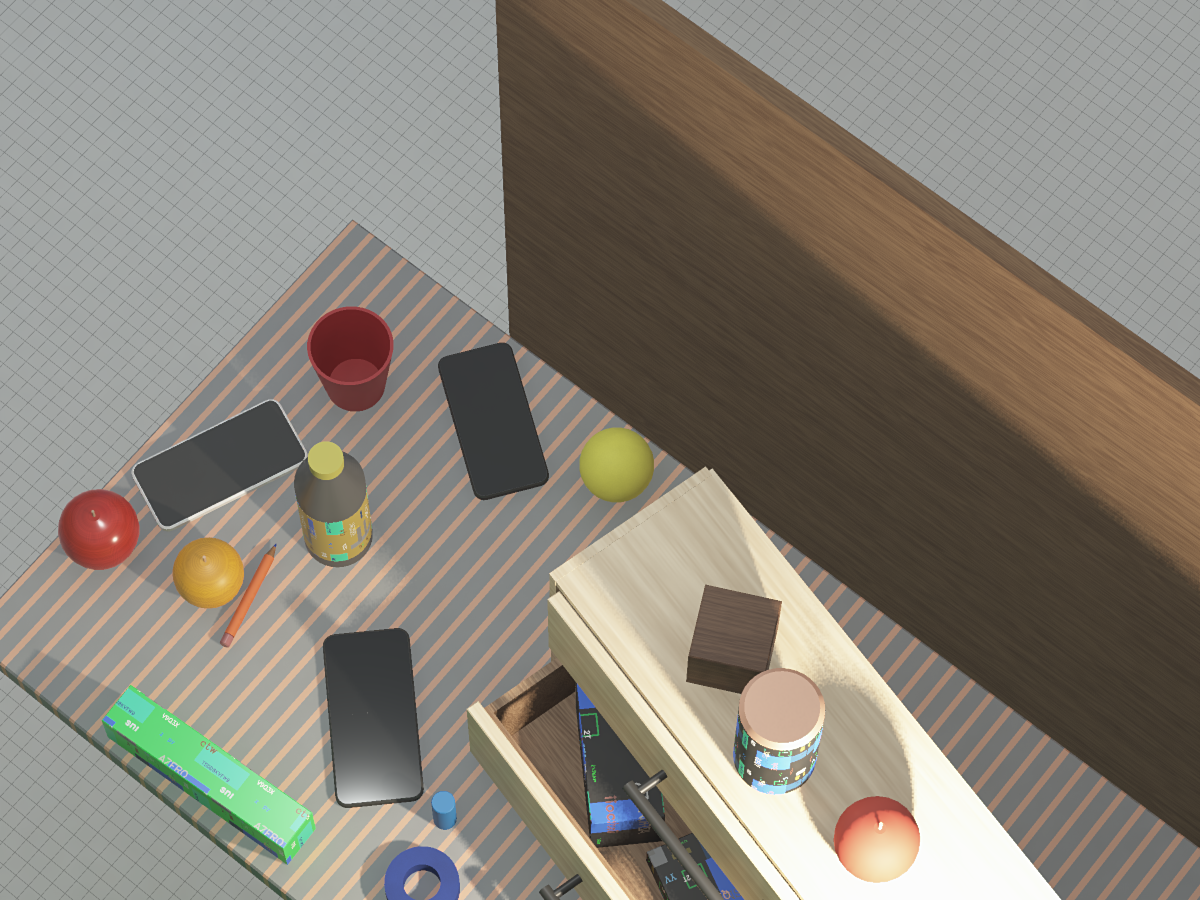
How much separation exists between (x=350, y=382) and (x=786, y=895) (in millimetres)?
652

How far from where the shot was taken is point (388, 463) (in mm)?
3291

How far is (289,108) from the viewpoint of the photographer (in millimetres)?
4204

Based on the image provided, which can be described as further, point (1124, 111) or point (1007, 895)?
point (1124, 111)

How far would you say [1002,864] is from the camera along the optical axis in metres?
2.876

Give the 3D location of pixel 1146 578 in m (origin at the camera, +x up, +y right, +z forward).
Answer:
(-0.119, 0.505, 3.386)

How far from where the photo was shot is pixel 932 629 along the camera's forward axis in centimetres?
386.9

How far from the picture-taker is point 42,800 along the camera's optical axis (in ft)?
12.737

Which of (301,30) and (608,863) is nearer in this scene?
(608,863)

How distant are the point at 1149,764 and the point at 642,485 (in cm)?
78.4

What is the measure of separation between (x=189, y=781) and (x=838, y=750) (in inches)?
22.89

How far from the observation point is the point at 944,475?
11.558 feet

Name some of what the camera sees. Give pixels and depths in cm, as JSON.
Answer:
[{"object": "box", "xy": [209, 774], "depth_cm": 312.7}, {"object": "phone", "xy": [372, 718], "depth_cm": 318.9}]

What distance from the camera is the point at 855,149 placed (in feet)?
10.265

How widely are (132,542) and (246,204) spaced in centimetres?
100.5

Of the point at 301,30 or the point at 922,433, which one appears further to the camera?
the point at 301,30

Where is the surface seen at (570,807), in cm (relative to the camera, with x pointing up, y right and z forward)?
(-30.8, -2.5, 315.5)

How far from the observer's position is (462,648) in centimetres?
322.3
